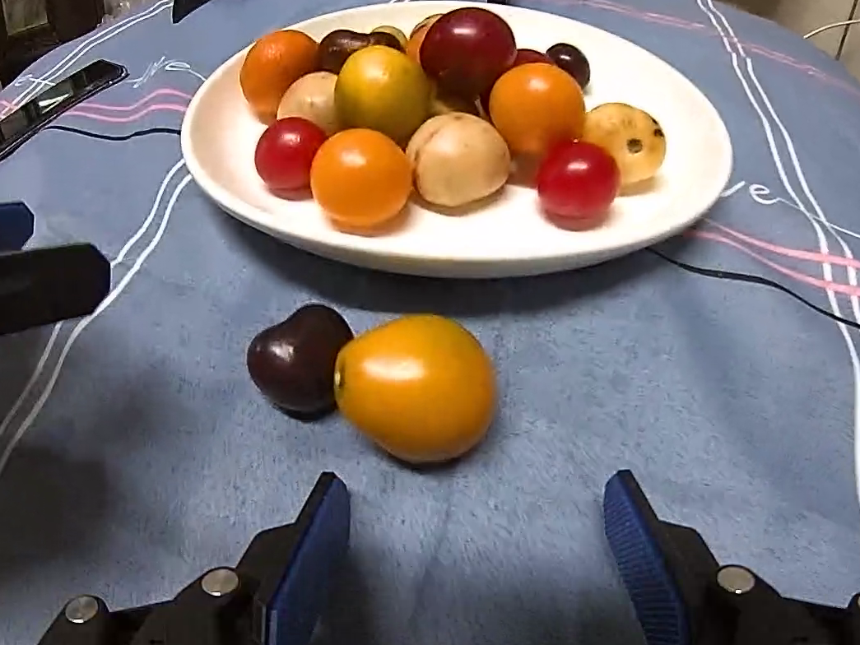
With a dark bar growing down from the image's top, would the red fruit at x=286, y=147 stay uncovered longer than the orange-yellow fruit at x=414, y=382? no
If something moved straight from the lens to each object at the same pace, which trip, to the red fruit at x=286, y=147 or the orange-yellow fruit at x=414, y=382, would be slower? the red fruit
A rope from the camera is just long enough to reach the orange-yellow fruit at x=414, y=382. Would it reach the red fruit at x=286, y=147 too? no
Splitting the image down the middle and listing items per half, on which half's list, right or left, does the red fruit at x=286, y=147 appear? left
